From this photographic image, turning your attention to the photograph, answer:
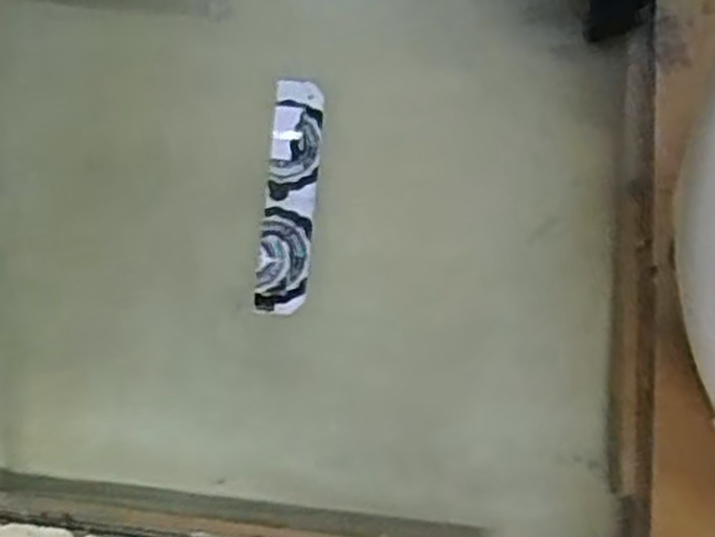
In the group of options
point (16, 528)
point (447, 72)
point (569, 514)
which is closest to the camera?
point (16, 528)

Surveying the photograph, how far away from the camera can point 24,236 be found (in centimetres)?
58.6

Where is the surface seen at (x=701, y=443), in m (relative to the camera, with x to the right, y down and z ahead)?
(0.200, 0.102, 0.544)

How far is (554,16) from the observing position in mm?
626

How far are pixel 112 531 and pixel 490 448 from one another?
24.0 centimetres

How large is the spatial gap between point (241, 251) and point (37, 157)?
0.161m

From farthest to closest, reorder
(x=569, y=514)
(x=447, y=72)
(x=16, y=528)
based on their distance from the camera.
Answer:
(x=447, y=72)
(x=569, y=514)
(x=16, y=528)

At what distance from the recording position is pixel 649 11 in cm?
61.5

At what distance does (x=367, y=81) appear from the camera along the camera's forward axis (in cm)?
63.3

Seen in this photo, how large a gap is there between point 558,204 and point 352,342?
6.67 inches

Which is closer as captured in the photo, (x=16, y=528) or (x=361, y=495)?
(x=16, y=528)

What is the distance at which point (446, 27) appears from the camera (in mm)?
640

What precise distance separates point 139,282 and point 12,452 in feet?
0.449

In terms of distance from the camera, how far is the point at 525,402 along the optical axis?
58.5 centimetres

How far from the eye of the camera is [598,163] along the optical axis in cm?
61.4

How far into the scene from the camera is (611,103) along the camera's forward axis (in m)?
0.614

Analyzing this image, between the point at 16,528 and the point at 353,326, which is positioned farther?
the point at 353,326

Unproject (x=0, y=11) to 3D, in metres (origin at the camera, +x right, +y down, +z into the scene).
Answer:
(-0.260, -0.188, 0.609)

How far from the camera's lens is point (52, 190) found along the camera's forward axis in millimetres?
598

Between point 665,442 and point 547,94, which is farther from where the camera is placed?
point 547,94

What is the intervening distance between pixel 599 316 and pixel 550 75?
0.168m

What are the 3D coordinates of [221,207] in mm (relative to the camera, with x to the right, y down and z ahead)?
(-96, -43, 613)

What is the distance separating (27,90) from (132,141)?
84 mm
